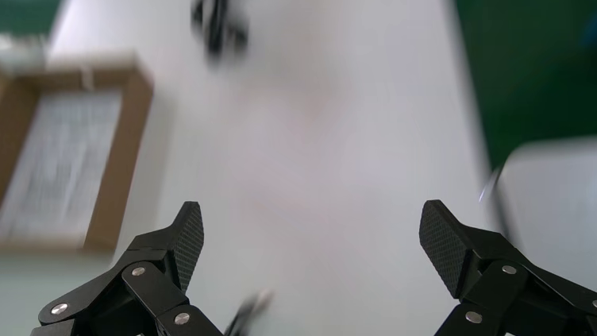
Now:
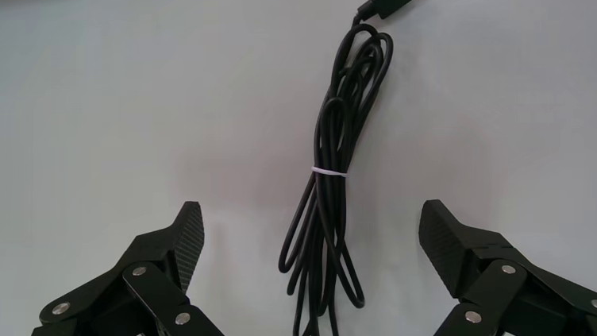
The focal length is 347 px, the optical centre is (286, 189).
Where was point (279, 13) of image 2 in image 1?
[207, 281]
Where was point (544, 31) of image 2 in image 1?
[329, 313]
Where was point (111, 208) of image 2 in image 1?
out of view
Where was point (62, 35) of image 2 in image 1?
[86, 268]
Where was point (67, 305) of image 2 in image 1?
on the gripper
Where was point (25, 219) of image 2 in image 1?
out of view
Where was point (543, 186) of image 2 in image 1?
out of view
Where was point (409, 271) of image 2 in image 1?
out of view
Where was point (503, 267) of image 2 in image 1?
on the gripper
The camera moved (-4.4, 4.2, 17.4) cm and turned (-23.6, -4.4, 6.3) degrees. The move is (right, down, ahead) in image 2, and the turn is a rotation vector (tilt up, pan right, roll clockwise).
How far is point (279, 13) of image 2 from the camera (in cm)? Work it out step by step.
Match in image 1: (207, 281)
Lens distortion: small
With the camera's turn undone = (207, 281) rotated by (23.6, 4.4, -6.3) degrees = (239, 142)
Shift in y = 142 - 13 = 129 px
Pixels from centre = 142 - 189 = -47 px
Depth = (focal length * move down - pixels from centre * move ahead) / shift = (347 * 4.2 - (-47) * 17.4) / 129 = (1457.4 - (-817.8)) / 129 = 2275.2 / 129 = 17.6 cm
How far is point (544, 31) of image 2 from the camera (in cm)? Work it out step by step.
Match in image 1: (329, 313)
Lens distortion: small
With the camera's turn undone = (329, 313) rotated by (23.6, 4.4, -6.3) degrees = (359, 159)
Shift in x = 359 - 544 = -185 px
Pixels from centre = 359 - 286 = 73 px
Depth = (focal length * move right - pixels from centre * move ahead) / shift = (347 * (-4.4) - 73 * 17.4) / (-185) = (-1526.8 - 1270.2) / (-185) = -2797 / (-185) = 15.1 cm
